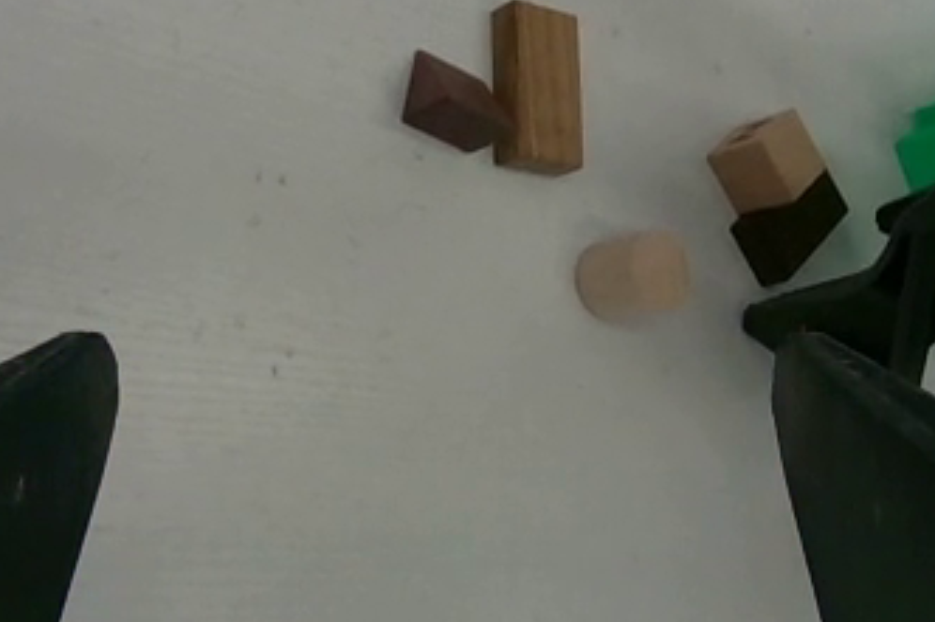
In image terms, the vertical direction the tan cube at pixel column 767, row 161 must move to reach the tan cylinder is down.
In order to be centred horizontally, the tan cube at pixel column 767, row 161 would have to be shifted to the left.
